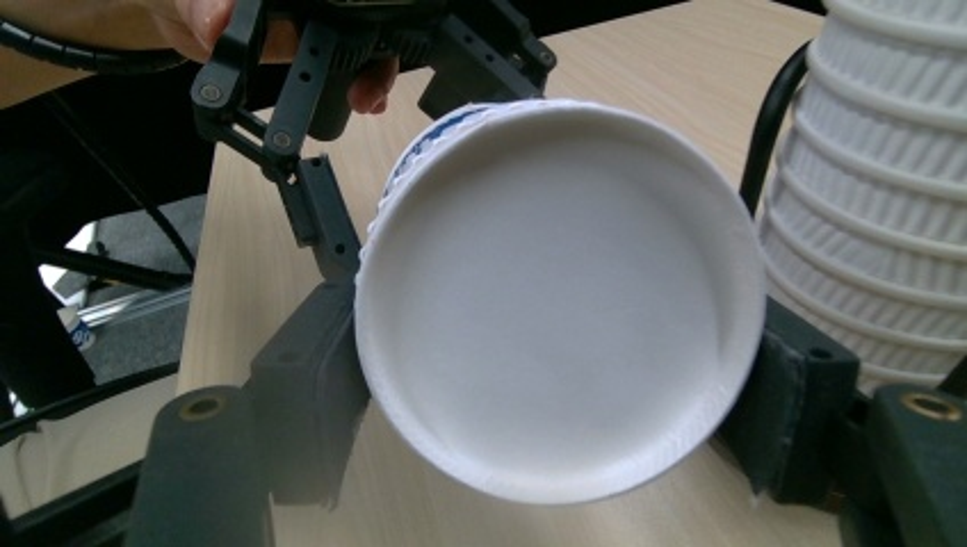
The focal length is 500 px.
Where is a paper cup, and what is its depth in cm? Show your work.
Location: (562, 279)
Endpoints: (356, 301), (762, 301)
Span in the image = 762 - 356 = 406 px
Real span ≈ 6.1 cm
Depth = focal length * real span / span in the image = 500 * 6.1 / 406 = 7.5 cm
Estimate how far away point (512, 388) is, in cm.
7.8
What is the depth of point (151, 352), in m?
1.113
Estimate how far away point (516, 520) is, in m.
0.182
